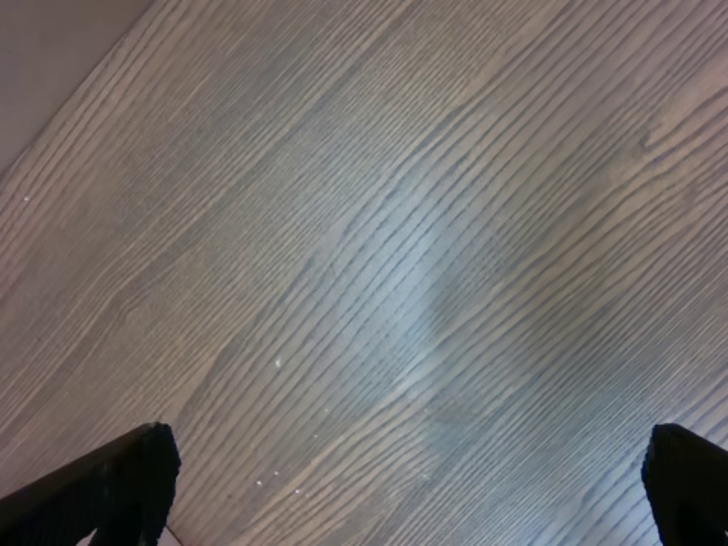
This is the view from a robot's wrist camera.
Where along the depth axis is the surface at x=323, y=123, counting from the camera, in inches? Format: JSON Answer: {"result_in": 16.0}
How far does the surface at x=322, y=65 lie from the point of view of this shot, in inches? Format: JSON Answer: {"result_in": 16.0}
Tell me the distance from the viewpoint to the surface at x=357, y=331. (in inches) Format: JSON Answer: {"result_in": 16.0}
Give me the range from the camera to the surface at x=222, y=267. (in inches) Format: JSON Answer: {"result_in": 16.9}
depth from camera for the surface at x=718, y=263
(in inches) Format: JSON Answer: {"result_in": 13.7}
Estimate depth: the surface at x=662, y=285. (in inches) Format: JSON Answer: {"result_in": 14.0}
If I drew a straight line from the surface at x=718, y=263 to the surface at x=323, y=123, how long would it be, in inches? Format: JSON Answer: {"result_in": 12.8}
